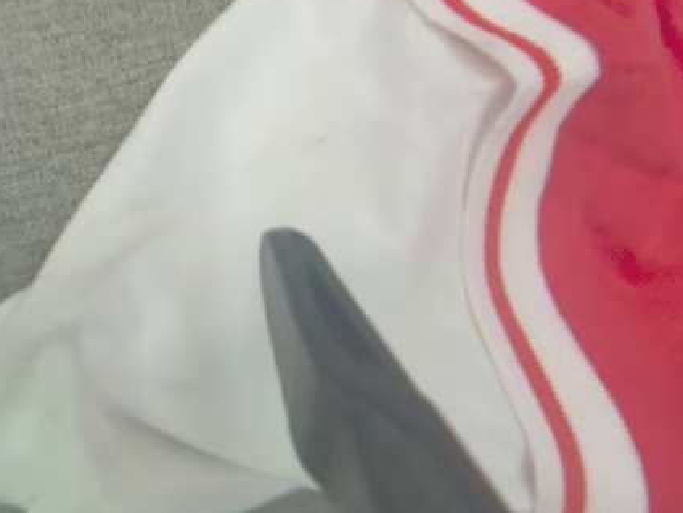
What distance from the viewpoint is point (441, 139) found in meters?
0.15

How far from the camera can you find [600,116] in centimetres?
16.1

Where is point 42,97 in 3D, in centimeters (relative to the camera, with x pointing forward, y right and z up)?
(13.9, -5.5, 3.0)

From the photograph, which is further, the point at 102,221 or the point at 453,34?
the point at 453,34

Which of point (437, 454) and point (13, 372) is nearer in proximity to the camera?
point (437, 454)

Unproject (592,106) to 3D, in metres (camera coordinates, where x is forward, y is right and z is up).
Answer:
(0.160, 0.045, 0.028)

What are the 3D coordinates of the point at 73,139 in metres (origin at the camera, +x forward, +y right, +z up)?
(0.140, -0.049, 0.022)

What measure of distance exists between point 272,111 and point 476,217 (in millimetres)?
44

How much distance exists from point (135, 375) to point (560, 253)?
0.09 metres

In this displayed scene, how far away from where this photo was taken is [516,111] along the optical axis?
0.15 meters

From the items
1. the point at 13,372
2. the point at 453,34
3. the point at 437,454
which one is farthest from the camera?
the point at 453,34

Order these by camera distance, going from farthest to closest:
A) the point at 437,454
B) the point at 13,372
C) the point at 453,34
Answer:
the point at 453,34 → the point at 13,372 → the point at 437,454

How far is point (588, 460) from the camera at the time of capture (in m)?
0.15

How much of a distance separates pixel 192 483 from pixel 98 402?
22 millimetres

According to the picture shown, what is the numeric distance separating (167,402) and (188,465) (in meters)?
0.01

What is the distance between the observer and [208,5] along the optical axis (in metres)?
0.15

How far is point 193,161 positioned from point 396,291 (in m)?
0.04

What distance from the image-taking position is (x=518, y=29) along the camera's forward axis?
0.15 metres

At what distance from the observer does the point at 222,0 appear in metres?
0.16

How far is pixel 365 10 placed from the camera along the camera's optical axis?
147 mm

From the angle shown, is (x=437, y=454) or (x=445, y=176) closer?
(x=437, y=454)

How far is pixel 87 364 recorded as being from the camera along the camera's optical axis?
0.408 ft

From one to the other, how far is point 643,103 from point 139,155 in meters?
0.10
